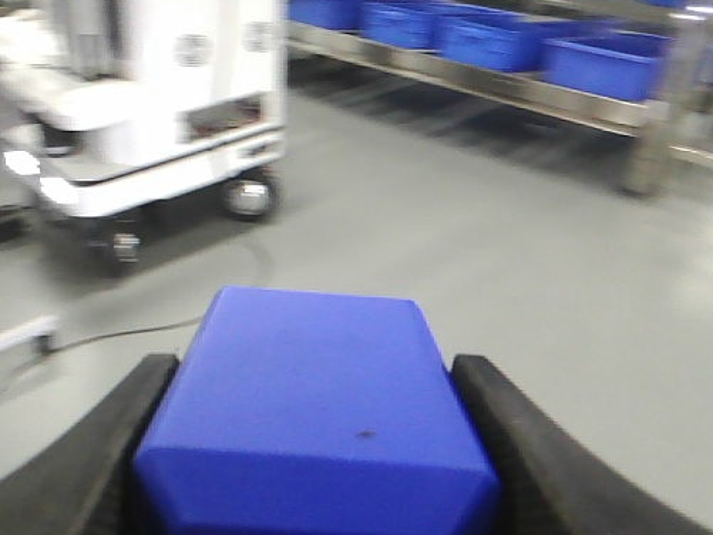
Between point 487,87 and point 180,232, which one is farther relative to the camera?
point 487,87

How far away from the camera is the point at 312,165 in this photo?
105.96 inches

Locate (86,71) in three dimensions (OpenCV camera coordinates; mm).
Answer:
(-709, -514, 1799)

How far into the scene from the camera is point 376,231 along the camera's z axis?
7.468 feet

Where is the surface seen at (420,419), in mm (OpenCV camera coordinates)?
(9, 22, 103)

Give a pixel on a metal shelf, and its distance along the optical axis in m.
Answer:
(575,103), 2.499 m

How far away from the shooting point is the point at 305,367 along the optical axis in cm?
11.1

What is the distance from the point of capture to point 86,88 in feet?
5.748

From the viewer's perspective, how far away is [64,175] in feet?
5.840

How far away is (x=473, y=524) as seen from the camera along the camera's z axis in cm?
9.0

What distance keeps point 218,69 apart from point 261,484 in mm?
1930

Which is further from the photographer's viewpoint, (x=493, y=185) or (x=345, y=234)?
(x=493, y=185)

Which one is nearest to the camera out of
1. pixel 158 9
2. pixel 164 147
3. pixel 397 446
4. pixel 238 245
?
pixel 397 446

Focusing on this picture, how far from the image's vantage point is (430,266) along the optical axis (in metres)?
2.111

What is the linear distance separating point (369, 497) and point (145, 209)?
2.188m

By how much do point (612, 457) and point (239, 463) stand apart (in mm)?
1566

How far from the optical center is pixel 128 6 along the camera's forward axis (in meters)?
1.691

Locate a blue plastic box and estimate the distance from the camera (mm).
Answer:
[315, 426], 96 mm

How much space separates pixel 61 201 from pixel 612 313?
1502mm
